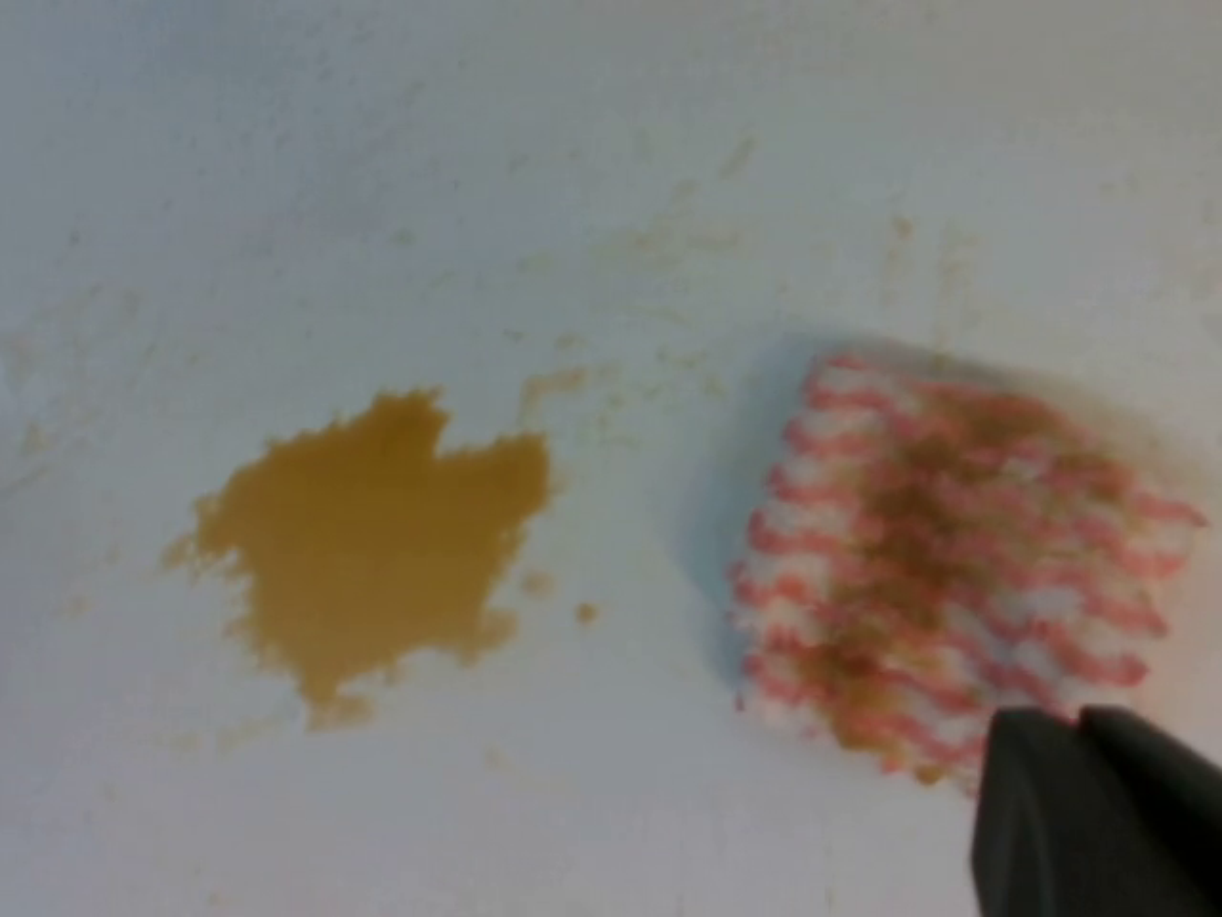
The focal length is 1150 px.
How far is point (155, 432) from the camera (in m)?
0.45
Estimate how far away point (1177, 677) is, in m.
0.31
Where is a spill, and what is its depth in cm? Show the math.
Location: (367, 543)
Endpoints: (251, 651), (523, 434)
Size in pixels = sqrt((523 - 251)^2 + (651 - 434)^2) = 348 px
True size ≈ 12.3 cm
Depth = focal length * true size / size in pixels = 1150 * 12.3 / 348 = 40.6 cm
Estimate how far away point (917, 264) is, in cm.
37.2
